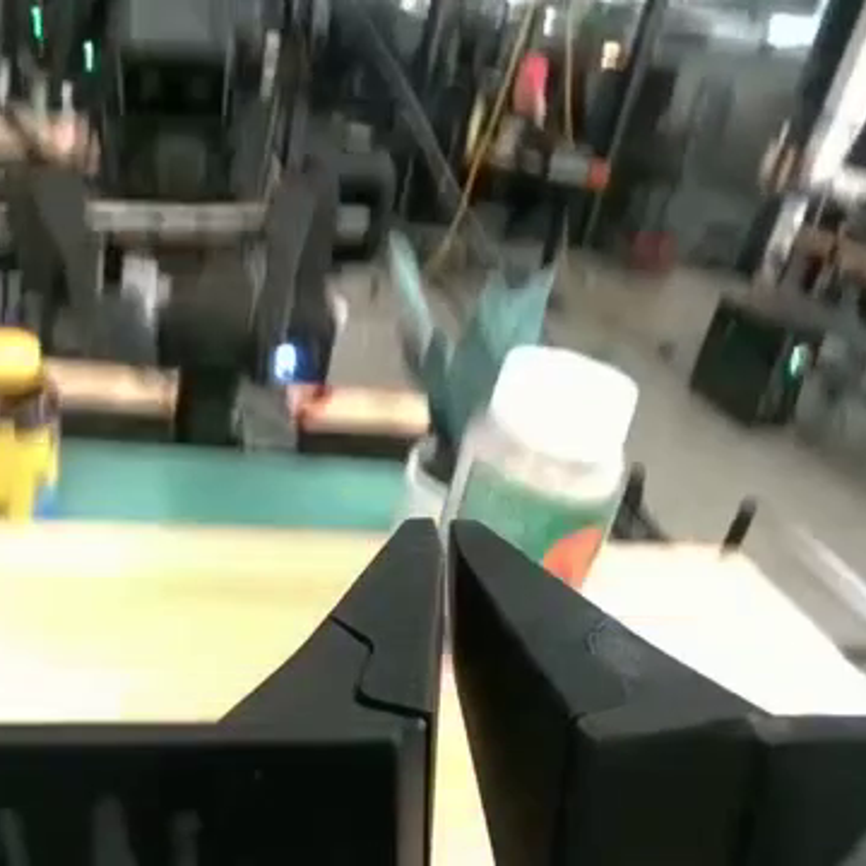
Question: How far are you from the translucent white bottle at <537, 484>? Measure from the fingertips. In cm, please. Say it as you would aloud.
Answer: Eighteen centimetres.

